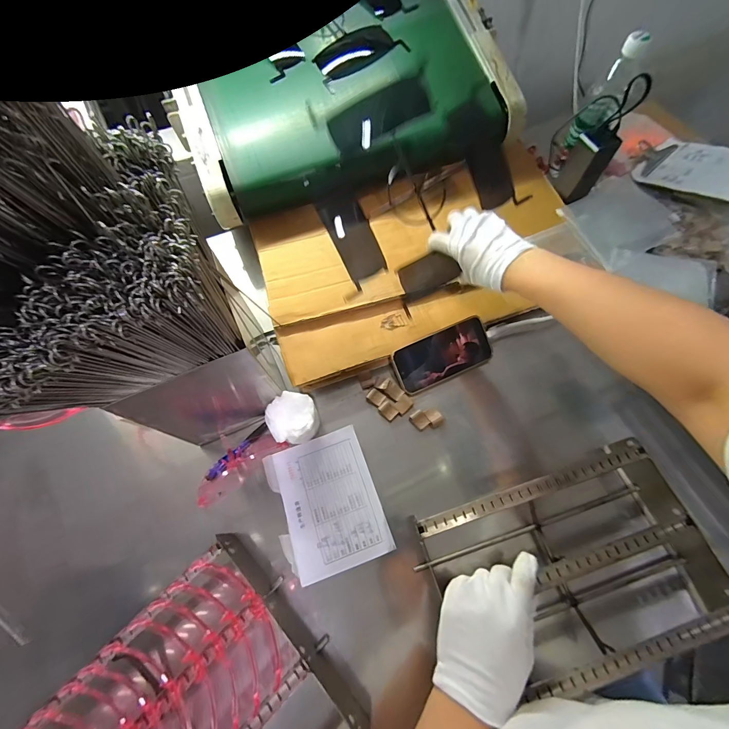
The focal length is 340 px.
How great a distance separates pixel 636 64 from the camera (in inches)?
20.82

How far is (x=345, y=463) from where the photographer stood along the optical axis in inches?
19.49

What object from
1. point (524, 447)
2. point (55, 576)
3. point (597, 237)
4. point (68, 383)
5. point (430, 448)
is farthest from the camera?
point (430, 448)

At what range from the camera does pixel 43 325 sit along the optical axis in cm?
23.1

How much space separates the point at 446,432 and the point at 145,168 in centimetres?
74.7

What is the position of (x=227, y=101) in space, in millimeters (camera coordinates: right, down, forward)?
(-242, -465, 605)

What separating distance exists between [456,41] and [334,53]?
0.232 meters

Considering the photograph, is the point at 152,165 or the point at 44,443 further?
the point at 44,443

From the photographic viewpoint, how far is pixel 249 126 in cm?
59.7

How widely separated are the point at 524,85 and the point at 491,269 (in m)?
0.803

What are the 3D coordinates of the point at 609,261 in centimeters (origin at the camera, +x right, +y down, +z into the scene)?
(42.1, -17.6, 58.7)

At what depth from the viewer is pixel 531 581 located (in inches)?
14.03

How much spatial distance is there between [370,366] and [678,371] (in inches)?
14.36

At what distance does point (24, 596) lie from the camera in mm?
436

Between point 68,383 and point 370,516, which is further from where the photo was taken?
point 370,516

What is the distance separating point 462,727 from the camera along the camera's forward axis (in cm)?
30.4

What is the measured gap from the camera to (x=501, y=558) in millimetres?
489

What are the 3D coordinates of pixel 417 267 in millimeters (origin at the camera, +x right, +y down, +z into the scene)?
(93, -170, 598)

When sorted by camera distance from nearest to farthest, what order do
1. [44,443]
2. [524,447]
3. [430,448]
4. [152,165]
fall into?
[152,165], [44,443], [524,447], [430,448]

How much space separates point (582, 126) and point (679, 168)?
0.230m

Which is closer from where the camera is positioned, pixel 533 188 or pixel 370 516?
pixel 370 516

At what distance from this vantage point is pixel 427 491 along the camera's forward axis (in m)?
0.872

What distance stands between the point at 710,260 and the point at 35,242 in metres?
0.915
